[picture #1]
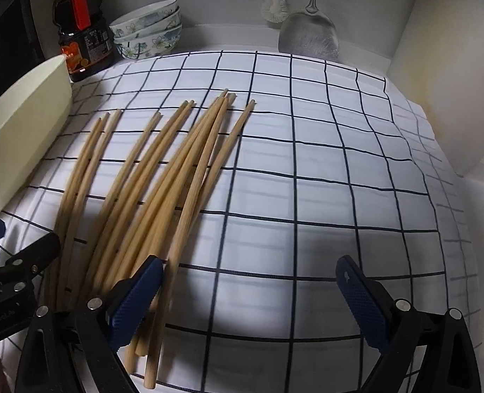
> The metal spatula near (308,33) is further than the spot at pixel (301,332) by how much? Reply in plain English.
Along the optical axis, the metal spatula near (308,33) lies beyond the spot at pixel (301,332) by 130mm.
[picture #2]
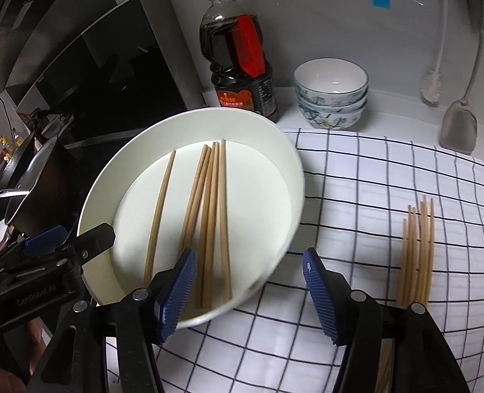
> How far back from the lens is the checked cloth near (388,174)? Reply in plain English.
The checked cloth near (388,174) has a depth from the camera of 257mm.
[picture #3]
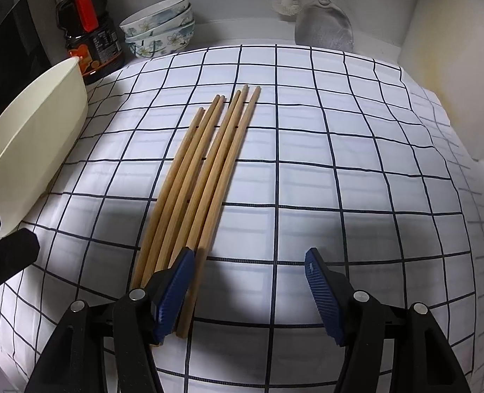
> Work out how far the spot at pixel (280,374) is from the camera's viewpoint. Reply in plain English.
The z-distance from the camera to the spot at pixel (280,374) is 90mm.
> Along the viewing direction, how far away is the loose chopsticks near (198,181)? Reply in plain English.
The distance between the camera and the loose chopsticks near (198,181) comes out to 157mm.
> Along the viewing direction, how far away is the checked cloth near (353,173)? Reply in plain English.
The photo places the checked cloth near (353,173) at a depth of 158mm.
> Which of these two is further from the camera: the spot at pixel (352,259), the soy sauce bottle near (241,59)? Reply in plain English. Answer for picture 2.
As for the spot at pixel (352,259) and the soy sauce bottle near (241,59), the farther away is the soy sauce bottle near (241,59).
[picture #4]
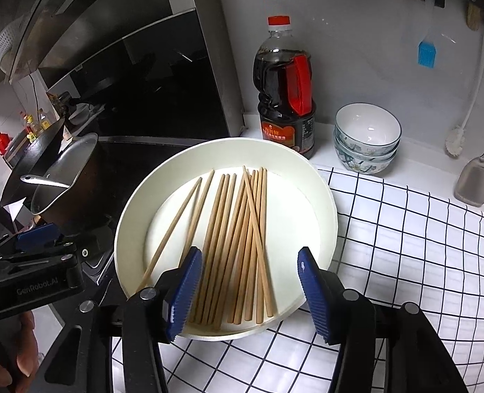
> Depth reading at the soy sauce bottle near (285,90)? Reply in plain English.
The soy sauce bottle near (285,90) sits 296mm from the camera.
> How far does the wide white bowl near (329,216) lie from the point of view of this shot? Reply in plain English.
The depth of the wide white bowl near (329,216) is 236mm.
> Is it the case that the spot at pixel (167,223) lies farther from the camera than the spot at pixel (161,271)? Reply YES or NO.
YES
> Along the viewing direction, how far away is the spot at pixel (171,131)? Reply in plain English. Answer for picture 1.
The spot at pixel (171,131) is at a depth of 186mm.
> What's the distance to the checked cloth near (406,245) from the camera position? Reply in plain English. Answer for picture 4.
In camera coordinates, the checked cloth near (406,245) has a depth of 254mm.
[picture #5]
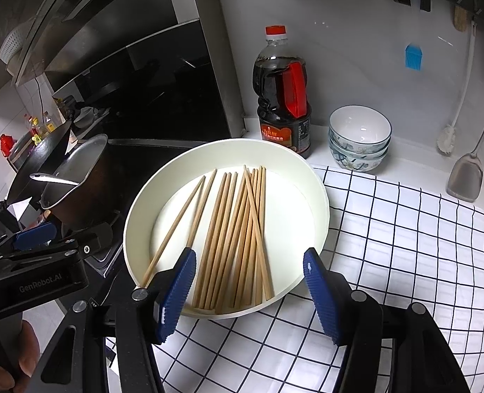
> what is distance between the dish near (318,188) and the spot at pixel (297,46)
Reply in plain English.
Taking depth into account, the dish near (318,188) and the spot at pixel (297,46) are 277mm apart.
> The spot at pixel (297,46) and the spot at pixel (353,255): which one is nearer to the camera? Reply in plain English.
Of the spot at pixel (297,46) and the spot at pixel (353,255), the lower depth value goes to the spot at pixel (353,255).
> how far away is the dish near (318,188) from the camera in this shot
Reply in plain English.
The dish near (318,188) appears at a camera distance of 277mm.
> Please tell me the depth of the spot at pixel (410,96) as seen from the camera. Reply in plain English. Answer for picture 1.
Along the camera's viewing axis, the spot at pixel (410,96) is 263mm out.
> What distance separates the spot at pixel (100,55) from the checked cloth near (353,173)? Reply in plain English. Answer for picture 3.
distance from the spot at pixel (100,55) to the checked cloth near (353,173) is roughly 423mm
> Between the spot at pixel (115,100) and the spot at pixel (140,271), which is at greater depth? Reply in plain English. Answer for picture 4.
Out of the spot at pixel (115,100) and the spot at pixel (140,271), the one further from the camera is the spot at pixel (115,100).
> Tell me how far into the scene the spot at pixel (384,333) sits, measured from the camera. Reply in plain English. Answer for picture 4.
The distance from the camera to the spot at pixel (384,333) is 58mm.
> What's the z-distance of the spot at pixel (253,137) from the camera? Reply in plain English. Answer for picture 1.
The spot at pixel (253,137) has a depth from the camera of 187mm.
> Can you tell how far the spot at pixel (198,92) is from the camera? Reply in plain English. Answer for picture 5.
The camera sees the spot at pixel (198,92) at a depth of 401mm.
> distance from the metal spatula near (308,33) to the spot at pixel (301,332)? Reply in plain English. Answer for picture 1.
The 3D distance between the metal spatula near (308,33) and the spot at pixel (301,332) comes to 343mm.
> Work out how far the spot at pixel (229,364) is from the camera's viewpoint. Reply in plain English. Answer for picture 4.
In camera coordinates, the spot at pixel (229,364) has a depth of 207mm.
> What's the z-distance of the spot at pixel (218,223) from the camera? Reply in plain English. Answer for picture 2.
The distance between the lens and the spot at pixel (218,223) is 252mm.
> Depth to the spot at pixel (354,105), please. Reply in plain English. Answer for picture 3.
The range from the camera to the spot at pixel (354,105) is 204mm.
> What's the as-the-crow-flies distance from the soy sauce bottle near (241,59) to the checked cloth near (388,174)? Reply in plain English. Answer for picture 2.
Straight-line distance, the soy sauce bottle near (241,59) to the checked cloth near (388,174): 270mm.
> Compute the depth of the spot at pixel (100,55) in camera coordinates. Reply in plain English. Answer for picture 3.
Relative to the camera, the spot at pixel (100,55) sits at a depth of 259mm.
